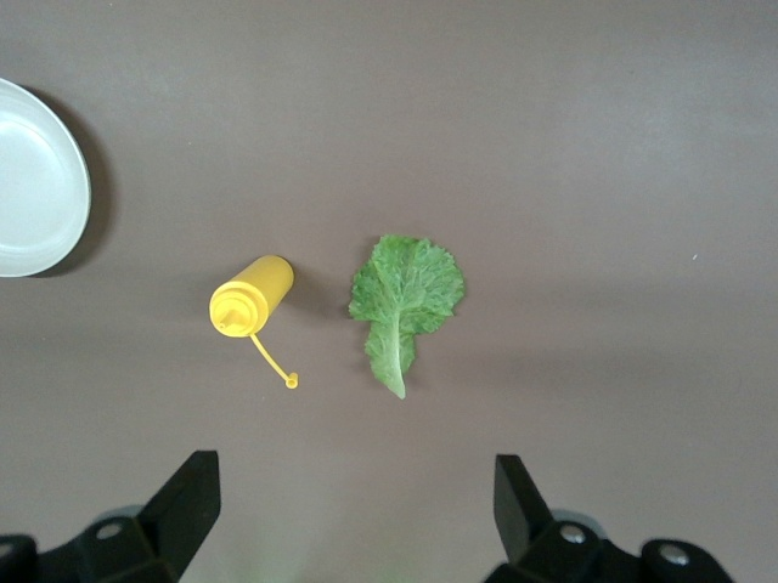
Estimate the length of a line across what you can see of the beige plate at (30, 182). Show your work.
Physical size: about 16.5 cm
Edge pixels: (45, 105), (45, 270)
Apparent size = 270 - 105 = 165 px
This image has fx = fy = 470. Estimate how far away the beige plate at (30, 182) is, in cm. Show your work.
Depth = focal length * physical size / apparent size = 470 * 16.5 / 165 = 47.0 cm
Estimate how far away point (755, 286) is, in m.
0.520
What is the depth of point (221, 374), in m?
0.545
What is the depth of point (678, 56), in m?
0.461
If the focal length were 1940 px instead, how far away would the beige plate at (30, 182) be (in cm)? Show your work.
Depth = focal length * physical size / apparent size = 1940 * 16.5 / 165 = 194.0 cm
